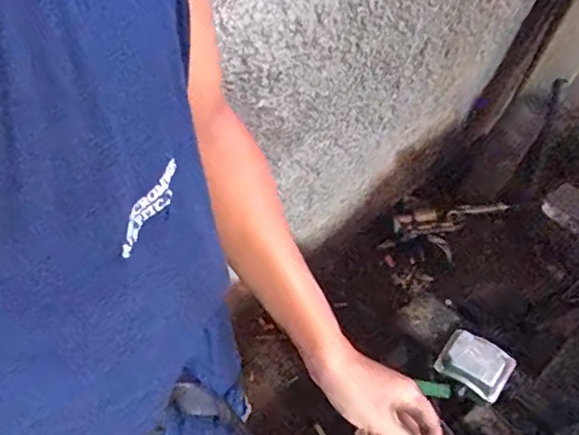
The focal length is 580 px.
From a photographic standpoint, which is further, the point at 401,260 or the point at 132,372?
the point at 401,260

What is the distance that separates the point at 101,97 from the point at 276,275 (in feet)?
1.005

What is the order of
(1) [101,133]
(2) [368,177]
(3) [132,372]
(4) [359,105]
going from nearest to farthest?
(1) [101,133], (3) [132,372], (4) [359,105], (2) [368,177]

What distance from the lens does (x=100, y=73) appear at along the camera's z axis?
22.8 cm

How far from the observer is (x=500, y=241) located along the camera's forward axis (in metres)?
1.515

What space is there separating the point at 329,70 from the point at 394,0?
17.4cm

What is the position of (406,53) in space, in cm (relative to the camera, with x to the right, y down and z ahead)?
(24.8, -34.7, 122.7)

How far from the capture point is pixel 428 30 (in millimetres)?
1218

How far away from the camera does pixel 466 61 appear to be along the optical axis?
145.1 centimetres

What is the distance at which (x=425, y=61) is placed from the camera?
4.290 feet

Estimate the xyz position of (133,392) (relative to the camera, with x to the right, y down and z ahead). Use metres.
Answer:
(-0.097, 0.109, 0.363)

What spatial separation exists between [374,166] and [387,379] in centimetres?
98.7

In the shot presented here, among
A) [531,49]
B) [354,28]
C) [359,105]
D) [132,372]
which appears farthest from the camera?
[531,49]

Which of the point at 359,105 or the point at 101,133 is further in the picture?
the point at 359,105

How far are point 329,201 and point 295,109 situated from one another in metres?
0.392

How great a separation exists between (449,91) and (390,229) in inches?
15.77

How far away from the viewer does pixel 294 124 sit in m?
1.115

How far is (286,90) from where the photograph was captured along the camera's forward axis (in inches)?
40.45

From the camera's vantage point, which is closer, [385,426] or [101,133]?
[101,133]

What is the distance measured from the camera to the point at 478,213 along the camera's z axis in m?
1.532

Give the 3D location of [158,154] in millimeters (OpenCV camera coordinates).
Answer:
(-64, -31, 284)

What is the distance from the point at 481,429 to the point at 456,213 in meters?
0.869

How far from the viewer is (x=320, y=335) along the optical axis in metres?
0.512
